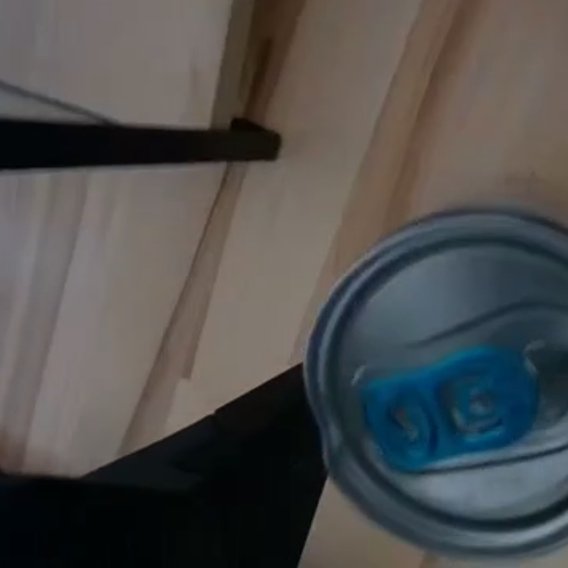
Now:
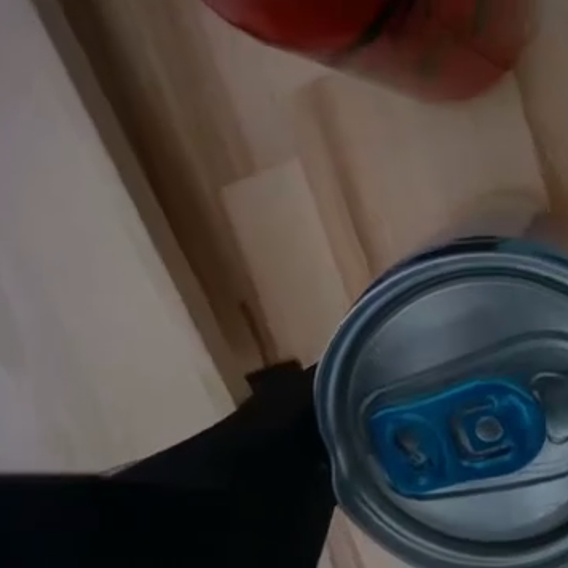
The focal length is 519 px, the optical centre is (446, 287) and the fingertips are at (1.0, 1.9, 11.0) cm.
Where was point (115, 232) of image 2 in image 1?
out of view
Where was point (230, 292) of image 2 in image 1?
[266, 22]
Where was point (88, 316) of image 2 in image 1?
out of view
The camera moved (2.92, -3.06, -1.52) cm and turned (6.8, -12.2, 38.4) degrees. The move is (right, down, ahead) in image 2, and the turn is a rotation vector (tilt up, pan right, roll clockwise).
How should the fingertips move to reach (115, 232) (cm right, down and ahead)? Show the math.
Same point in image 1: out of view, so can't triangulate
Estimated depth: about 18.6 cm
Right of the camera = (x - centre x) * depth / focal length = (115 - 446) * 18.6 / 519 = -11.9 cm
Down from the camera = (y - centre y) * depth / focal length = (232 - 287) * 18.6 / 519 = -2.0 cm
From the fingertips = (right, down, depth) - fingertips = (-11.9, -2.0, 18.6) - (1.0, 1.9, 11.0) = (-12.9, -3.9, 7.6) cm
Is that point where the fingertips would close? no
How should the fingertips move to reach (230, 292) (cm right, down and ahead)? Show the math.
Same point in image 1: (266, 22)
Lens distortion: small
Corrected for the turn = (266, 22) rotated by (-6.8, 12.2, -38.4) degrees = (288, 222)
Shift in y = 222 - 292 = -70 px
Pixels from centre = 222 - 287 = -65 px
Depth = (focal length * move down - pixels from centre * move ahead) / shift = (519 * (-3.06) - (-65) * (-1.52)) / (-70) = (-1588.14 - 98.8) / (-70) = -1686.94 / (-70) = 24.1 cm
Right of the camera = (x - centre x) * depth / focal length = (230 - 446) * 24.1 / 519 = -10.0 cm
Down from the camera = (y - centre y) * depth / focal length = (292 - 287) * 24.1 / 519 = 0.2 cm
From the fingertips = (right, down, depth) - fingertips = (-10.0, 0.2, 24.1) - (1.0, 1.9, 11.0) = (-11.0, -1.7, 13.1) cm
Is that point where the fingertips would close? no
